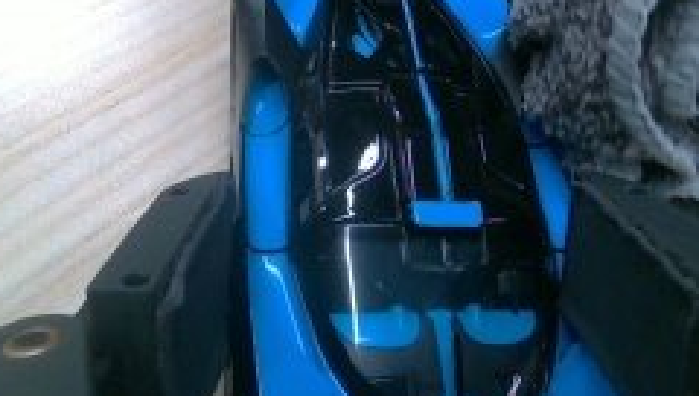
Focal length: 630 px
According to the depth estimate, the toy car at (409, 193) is 8.9 cm from the camera.
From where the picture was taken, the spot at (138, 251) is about 7.3 cm away.
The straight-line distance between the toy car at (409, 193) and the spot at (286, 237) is 1.8 cm.
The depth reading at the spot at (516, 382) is 9.0 cm.
